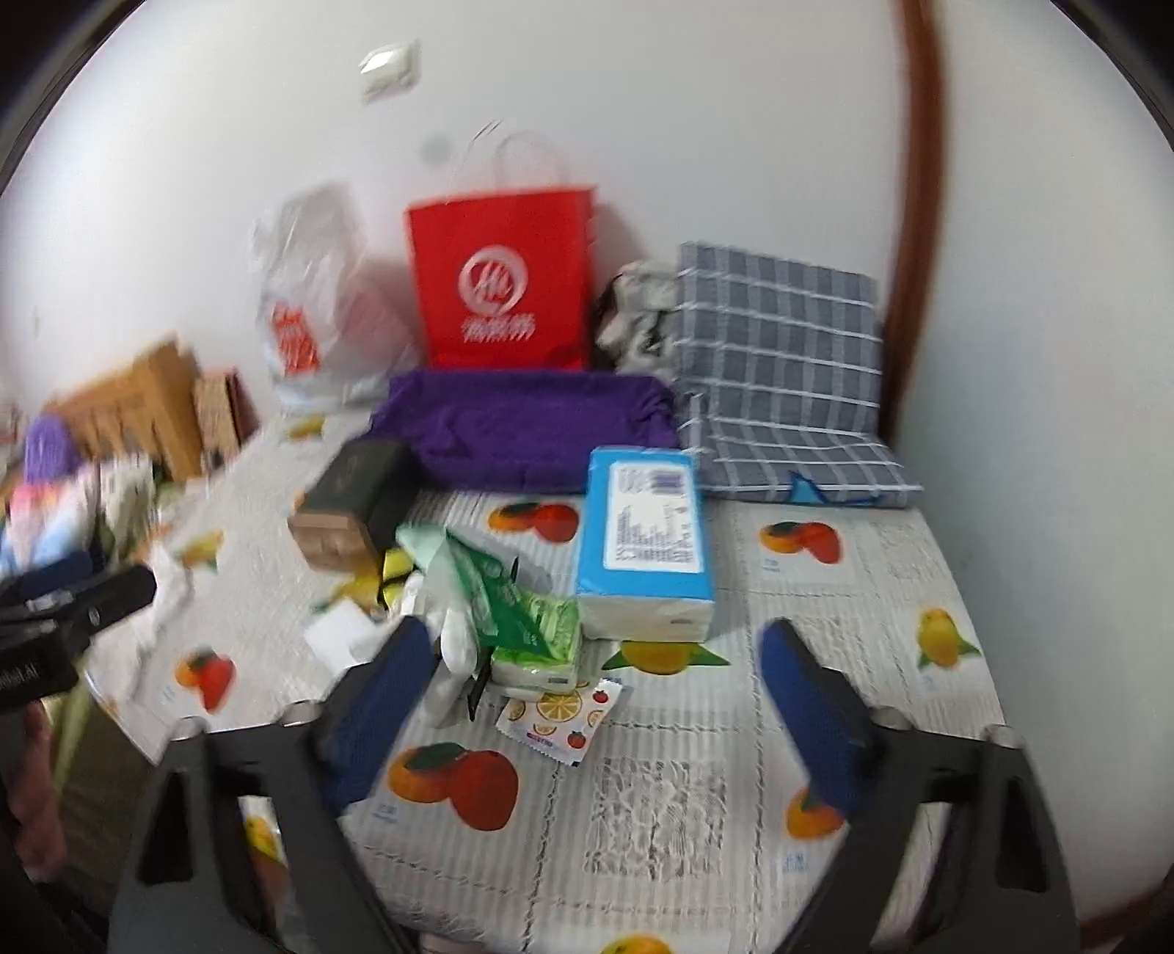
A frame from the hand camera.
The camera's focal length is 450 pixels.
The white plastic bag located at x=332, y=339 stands 30 centimetres high.
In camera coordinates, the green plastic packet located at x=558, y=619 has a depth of 29 centimetres.
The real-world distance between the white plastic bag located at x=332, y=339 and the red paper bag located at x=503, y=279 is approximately 24 centimetres.
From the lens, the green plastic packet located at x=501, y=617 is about 28 centimetres away.
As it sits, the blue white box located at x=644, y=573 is 6 centimetres tall.
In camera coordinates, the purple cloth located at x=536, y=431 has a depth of 52 centimetres.
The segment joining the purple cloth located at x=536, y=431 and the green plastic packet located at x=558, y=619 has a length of 28 centimetres.
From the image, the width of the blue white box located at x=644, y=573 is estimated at 9 centimetres.
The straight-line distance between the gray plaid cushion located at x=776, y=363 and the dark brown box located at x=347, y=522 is 48 centimetres.
